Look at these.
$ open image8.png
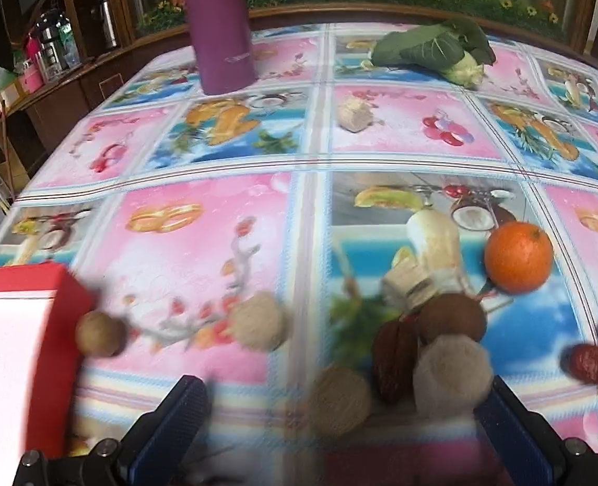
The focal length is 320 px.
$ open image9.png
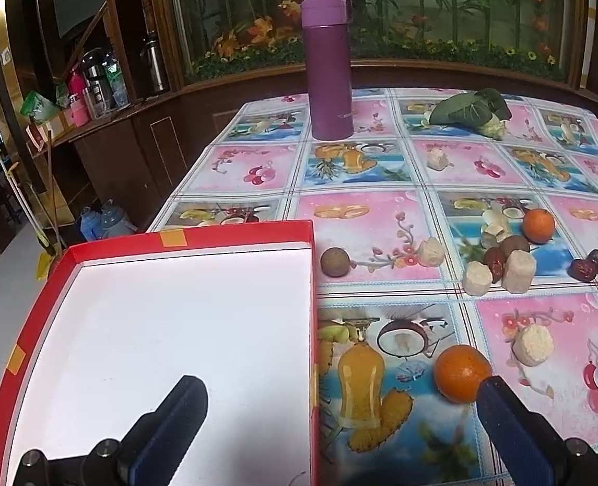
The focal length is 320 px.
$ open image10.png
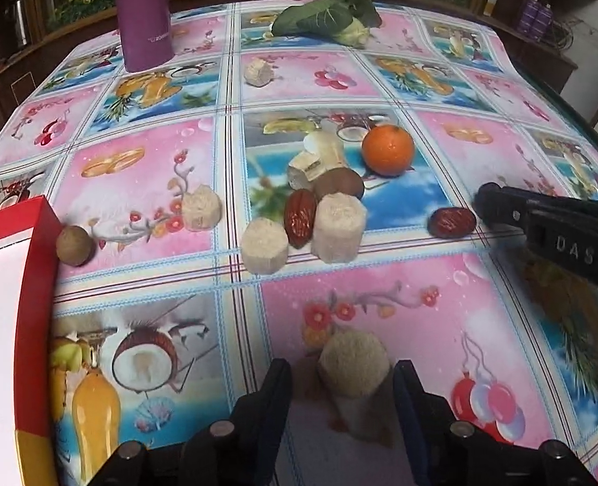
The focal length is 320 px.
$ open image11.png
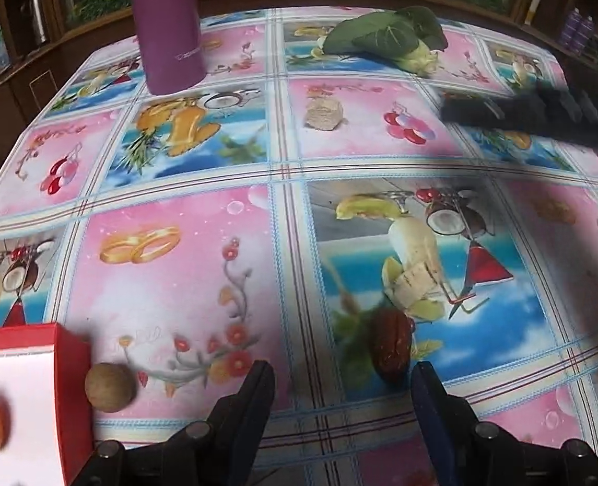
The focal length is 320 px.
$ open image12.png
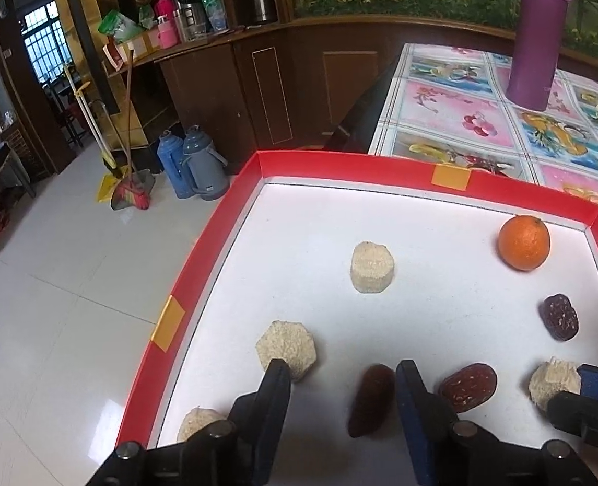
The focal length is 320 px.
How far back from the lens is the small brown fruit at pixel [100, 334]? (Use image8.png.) It's 118 mm away.
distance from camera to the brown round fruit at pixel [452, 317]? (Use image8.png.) Close to 101 mm.
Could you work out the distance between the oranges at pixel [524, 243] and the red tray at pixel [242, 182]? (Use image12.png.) approx 175 mm
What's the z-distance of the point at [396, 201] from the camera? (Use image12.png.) It's roughly 208 mm from the lens.
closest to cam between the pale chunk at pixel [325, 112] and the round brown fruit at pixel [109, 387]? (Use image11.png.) The round brown fruit, I think.
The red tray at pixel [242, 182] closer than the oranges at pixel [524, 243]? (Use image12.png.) no
